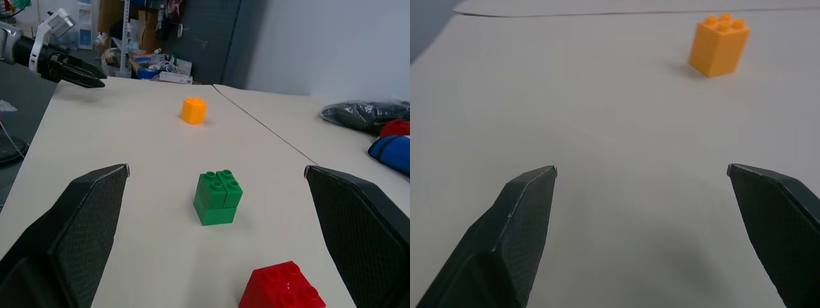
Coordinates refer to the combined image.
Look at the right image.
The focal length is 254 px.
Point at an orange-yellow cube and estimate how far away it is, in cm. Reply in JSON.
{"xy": [719, 45], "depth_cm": 18.9}
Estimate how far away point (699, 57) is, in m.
0.207
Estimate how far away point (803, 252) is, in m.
0.062
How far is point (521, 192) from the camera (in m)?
0.069
